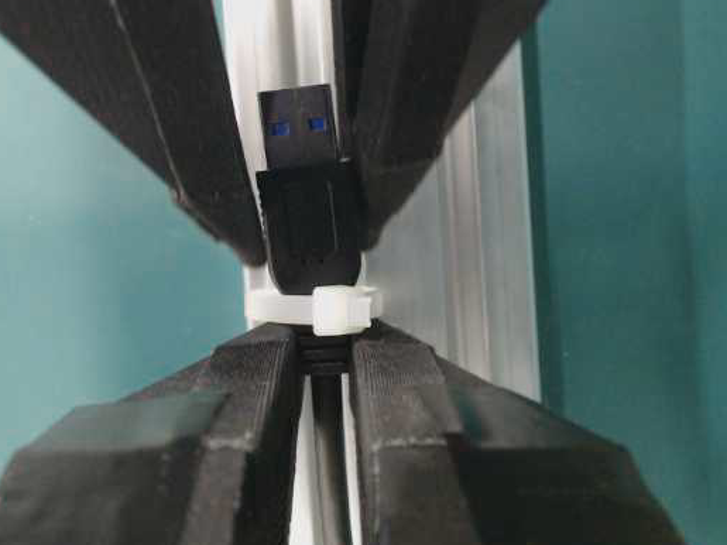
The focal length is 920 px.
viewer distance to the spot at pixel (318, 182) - 15.0 cm
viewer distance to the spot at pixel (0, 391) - 21.4 cm
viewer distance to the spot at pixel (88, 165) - 21.4 cm
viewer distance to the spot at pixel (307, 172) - 14.9 cm
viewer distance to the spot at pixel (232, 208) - 11.6 cm
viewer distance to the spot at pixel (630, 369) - 21.7 cm
